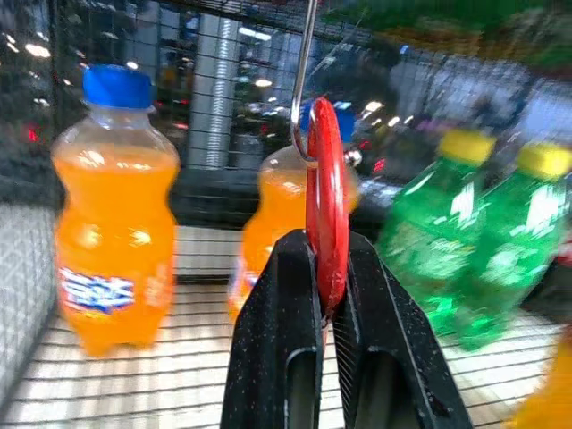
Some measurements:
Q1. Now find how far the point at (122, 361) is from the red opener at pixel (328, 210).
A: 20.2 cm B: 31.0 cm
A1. A

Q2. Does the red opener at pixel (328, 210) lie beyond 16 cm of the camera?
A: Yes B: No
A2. B

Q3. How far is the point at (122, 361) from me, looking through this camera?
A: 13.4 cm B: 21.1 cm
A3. B

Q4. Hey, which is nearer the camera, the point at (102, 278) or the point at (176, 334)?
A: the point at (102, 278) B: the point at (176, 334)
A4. A

